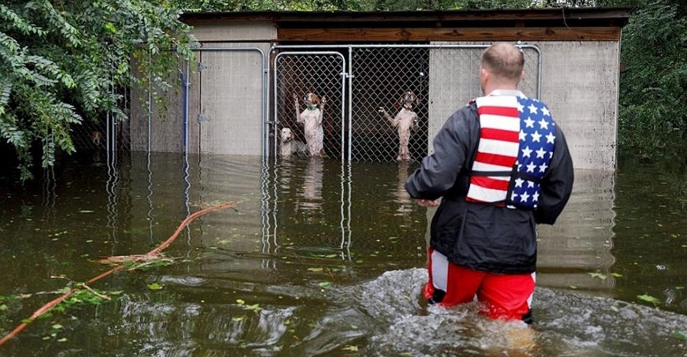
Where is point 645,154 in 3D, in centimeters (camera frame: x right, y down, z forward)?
(629, -49, 1662)

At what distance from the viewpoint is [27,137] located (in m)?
8.25

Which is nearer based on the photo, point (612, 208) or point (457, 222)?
point (457, 222)

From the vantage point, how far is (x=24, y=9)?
7.96 m

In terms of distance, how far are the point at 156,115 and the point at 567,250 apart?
9.83 meters

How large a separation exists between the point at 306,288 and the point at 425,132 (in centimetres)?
1006

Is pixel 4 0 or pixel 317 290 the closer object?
pixel 317 290

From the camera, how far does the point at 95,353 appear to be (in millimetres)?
3936

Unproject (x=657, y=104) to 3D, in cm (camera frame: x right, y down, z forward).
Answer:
(762, -179, 1934)

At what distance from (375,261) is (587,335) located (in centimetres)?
208

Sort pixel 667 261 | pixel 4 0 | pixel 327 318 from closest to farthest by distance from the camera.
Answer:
pixel 327 318
pixel 667 261
pixel 4 0

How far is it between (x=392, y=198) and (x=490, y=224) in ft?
18.1

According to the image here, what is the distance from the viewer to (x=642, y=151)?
1753 centimetres

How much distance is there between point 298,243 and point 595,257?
2375mm

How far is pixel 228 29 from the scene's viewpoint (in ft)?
46.0

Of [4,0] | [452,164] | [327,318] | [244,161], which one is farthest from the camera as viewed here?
[244,161]

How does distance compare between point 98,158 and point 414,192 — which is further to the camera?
point 98,158

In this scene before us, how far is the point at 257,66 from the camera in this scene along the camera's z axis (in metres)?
13.9

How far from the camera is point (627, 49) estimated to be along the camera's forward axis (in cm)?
2080

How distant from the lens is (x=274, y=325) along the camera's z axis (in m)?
4.41

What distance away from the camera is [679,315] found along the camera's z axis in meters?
4.54

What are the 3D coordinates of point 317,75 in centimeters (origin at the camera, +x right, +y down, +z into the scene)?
(-49, -196, 1512)

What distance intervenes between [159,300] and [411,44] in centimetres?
903
